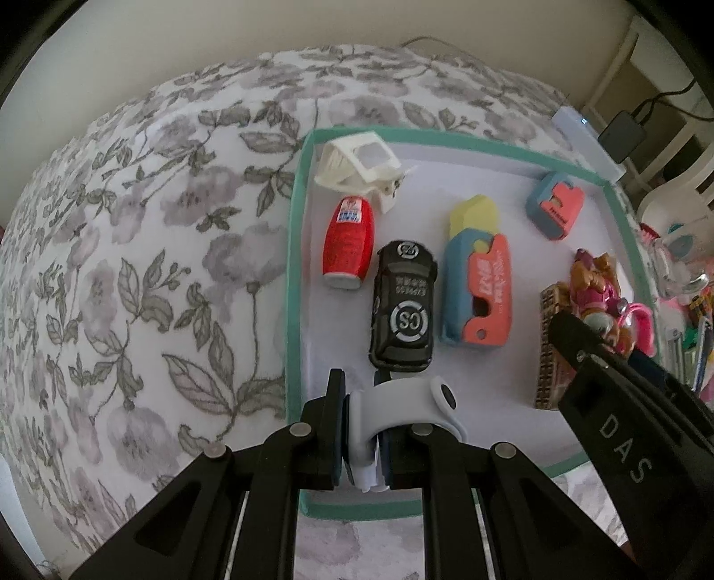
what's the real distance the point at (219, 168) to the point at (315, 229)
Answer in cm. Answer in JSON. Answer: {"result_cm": 11.2}
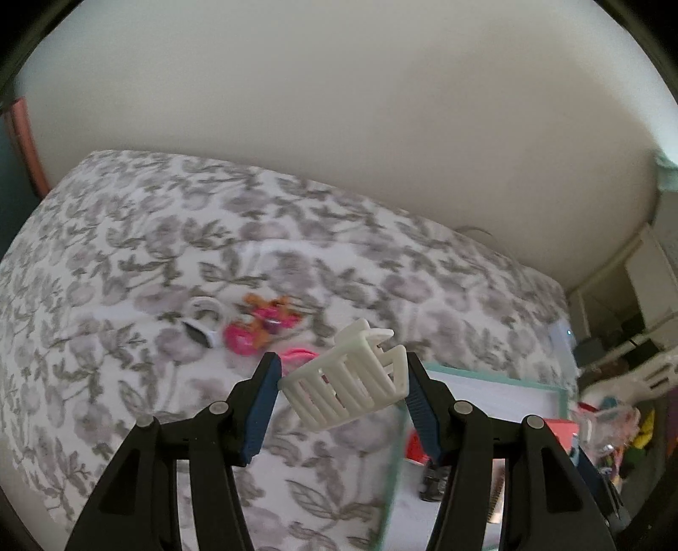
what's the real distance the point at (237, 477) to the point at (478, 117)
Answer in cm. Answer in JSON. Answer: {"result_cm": 55.1}
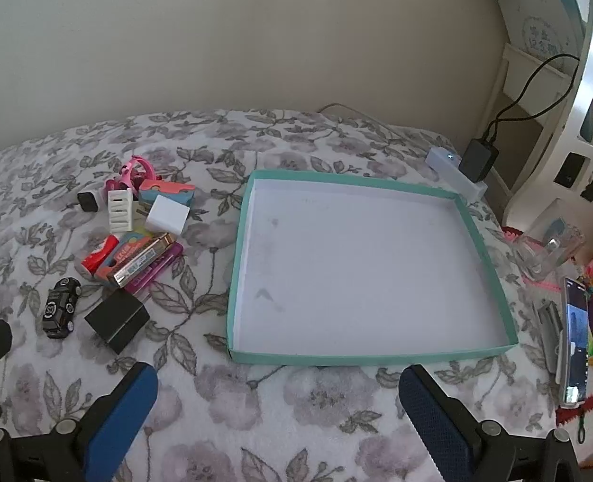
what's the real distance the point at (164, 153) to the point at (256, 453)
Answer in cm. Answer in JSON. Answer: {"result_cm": 44.2}
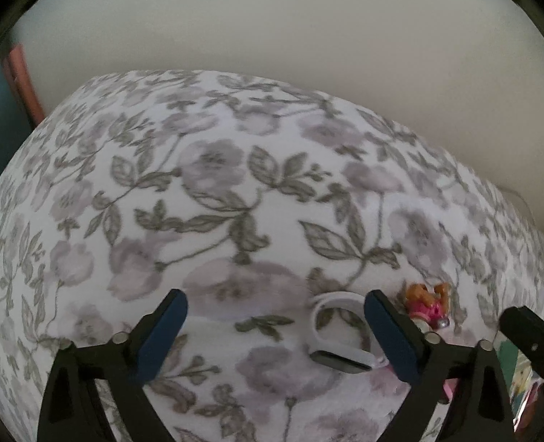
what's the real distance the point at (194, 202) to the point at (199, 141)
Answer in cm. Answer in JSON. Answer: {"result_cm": 7.8}
